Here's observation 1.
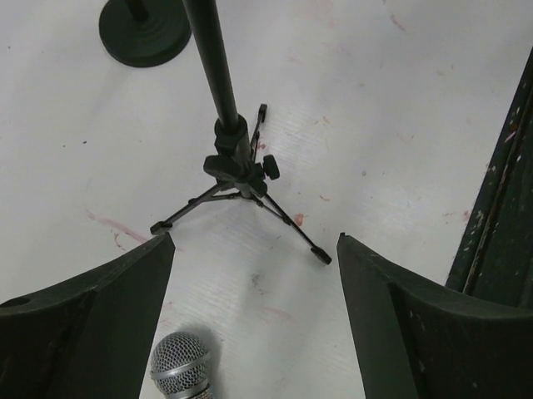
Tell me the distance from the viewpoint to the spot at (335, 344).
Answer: 30.9 centimetres
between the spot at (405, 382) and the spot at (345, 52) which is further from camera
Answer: the spot at (345, 52)
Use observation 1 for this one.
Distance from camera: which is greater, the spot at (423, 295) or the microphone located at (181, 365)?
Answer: the microphone located at (181, 365)
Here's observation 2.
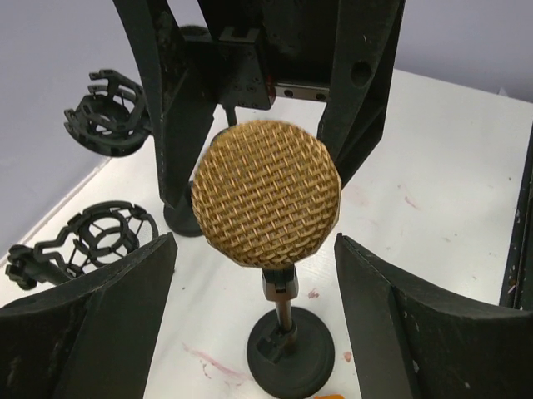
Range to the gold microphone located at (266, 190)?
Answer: 10.4 centimetres
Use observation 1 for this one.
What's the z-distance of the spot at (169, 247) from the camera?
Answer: 15.0 centimetres
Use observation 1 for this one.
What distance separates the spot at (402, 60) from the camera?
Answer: 38.1 centimetres
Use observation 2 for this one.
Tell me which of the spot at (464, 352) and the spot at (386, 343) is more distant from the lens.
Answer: the spot at (386, 343)
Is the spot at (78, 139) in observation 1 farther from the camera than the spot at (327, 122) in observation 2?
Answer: yes
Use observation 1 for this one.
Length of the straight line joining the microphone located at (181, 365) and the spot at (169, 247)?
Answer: 15.8 centimetres
